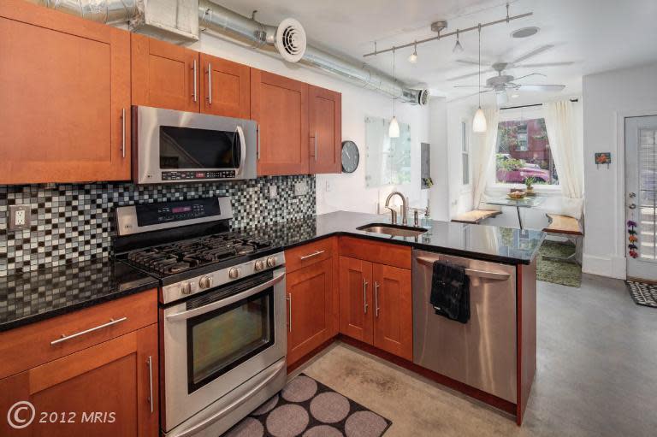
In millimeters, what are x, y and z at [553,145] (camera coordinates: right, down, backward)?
(3855, -1248, -6023)

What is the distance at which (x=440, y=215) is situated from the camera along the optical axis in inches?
231

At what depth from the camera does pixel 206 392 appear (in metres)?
1.76

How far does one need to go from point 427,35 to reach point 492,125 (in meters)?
4.02

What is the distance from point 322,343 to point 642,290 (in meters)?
3.84

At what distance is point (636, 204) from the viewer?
4281mm

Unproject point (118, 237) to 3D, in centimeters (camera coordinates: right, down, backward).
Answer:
(-122, 11, -203)

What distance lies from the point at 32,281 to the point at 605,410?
311 centimetres

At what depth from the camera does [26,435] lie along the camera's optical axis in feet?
4.05

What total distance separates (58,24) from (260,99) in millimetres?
1171

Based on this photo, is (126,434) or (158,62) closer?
(126,434)

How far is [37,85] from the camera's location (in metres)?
1.49

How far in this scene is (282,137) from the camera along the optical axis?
8.73ft

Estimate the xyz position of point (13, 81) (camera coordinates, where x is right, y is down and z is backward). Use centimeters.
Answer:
(-128, -56, -143)

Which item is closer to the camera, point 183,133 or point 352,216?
point 183,133

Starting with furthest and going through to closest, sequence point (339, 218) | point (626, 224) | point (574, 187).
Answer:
point (574, 187)
point (626, 224)
point (339, 218)

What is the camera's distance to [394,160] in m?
4.80

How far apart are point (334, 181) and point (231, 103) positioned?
1641 mm

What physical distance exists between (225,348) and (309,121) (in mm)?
1838

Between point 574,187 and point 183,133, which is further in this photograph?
point 574,187

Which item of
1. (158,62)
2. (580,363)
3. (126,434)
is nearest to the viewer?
(126,434)

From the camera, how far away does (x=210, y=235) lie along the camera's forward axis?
2465 mm

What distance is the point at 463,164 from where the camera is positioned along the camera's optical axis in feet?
21.1
